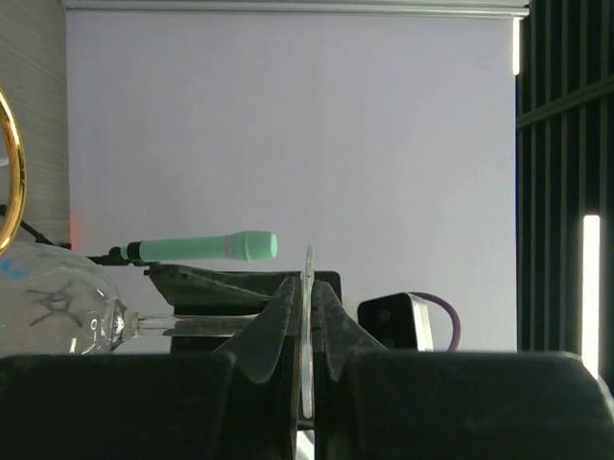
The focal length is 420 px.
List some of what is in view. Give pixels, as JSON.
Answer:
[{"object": "gold ring", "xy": [5, 163]}, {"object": "bowl", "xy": [10, 307]}]

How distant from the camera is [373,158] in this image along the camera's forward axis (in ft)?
2.850

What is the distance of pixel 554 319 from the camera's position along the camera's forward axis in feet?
7.877

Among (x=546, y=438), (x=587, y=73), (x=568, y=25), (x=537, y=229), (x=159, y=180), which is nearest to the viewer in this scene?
(x=546, y=438)

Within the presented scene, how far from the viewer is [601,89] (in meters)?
1.986

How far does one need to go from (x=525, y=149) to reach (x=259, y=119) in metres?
2.375

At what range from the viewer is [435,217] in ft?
2.887

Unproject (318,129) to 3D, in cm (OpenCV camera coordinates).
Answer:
(2.5, -20.8, 86.1)

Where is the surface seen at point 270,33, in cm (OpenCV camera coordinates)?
(-7.6, -40.5, 84.9)

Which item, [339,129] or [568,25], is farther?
[568,25]

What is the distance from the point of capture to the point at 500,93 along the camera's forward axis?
2.886 feet

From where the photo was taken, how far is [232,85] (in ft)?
2.783

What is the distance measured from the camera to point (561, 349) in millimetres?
2344

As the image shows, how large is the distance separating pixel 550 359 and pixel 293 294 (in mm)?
91

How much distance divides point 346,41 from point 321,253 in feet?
1.457

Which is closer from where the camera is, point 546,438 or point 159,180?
point 546,438

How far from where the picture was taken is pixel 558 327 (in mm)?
2363

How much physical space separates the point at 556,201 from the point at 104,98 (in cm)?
239.6
